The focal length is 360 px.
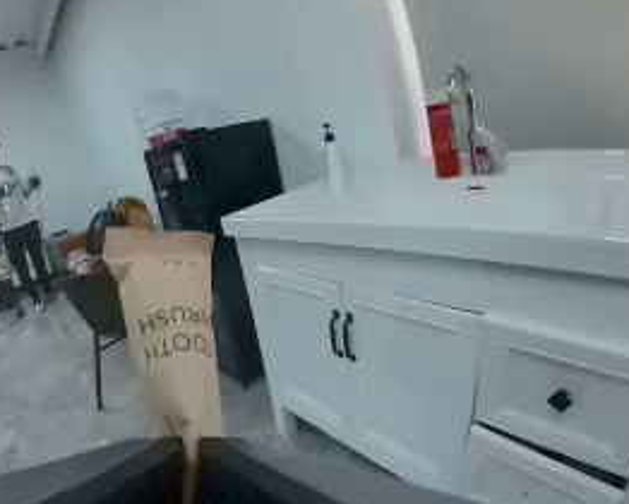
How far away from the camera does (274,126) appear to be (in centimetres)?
142.4

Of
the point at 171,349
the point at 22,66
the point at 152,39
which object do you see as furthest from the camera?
the point at 22,66

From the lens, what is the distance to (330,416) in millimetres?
1000

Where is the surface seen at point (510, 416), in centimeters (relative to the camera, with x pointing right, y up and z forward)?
(35.4, -27.9, 61.2)

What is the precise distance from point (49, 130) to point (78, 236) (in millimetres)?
1441

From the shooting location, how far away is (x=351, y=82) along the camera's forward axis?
1.136 metres

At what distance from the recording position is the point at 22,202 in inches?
101.57

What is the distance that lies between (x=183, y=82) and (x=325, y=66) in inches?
36.54

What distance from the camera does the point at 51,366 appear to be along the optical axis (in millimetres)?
1796

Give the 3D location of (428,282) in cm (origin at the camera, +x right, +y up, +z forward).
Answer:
(20.0, -5.2, 65.5)

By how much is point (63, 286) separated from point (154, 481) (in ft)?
4.783

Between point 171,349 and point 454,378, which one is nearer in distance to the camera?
point 171,349

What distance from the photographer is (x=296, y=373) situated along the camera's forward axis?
104.2cm

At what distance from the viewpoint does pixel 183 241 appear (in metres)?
0.111

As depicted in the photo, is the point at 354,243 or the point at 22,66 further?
the point at 22,66

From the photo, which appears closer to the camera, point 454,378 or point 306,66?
point 454,378

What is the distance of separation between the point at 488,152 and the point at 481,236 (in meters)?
0.458

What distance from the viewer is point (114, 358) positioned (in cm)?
185.6

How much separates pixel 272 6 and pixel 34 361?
2456 mm

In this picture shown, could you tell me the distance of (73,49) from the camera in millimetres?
2558

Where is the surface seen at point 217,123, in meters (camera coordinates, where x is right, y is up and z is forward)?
(-0.446, 0.627, 1.655)

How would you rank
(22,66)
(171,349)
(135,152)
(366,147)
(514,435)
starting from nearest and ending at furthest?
(171,349) < (514,435) < (366,147) < (135,152) < (22,66)

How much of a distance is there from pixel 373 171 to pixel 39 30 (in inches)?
157.02
